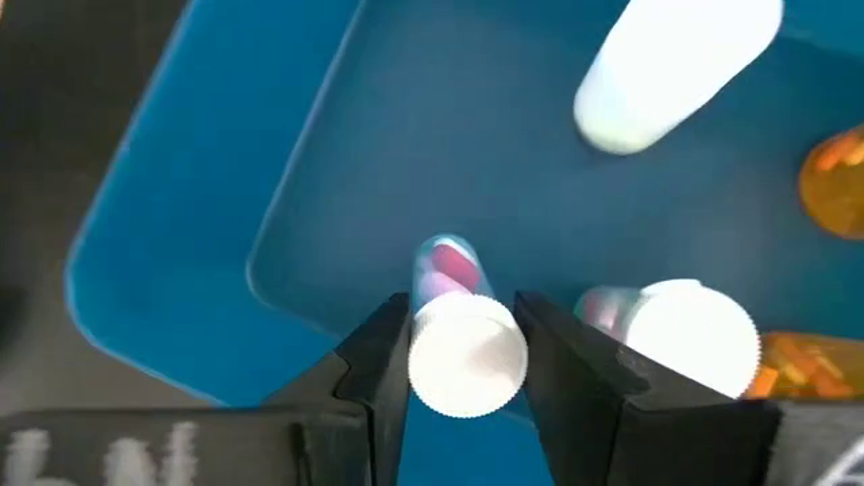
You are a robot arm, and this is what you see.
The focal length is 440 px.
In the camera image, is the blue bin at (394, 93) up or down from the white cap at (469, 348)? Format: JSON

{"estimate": "up"}

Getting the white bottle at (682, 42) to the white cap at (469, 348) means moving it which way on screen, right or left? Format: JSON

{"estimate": "left"}

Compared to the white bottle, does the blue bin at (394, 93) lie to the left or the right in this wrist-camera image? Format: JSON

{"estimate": "left"}

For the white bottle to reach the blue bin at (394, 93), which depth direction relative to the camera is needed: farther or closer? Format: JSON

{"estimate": "farther"}

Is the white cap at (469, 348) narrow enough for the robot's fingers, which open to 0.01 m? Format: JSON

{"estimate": false}

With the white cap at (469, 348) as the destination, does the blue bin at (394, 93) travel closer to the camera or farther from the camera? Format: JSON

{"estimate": "closer"}

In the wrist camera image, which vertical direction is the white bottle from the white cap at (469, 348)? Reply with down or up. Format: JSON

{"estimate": "up"}

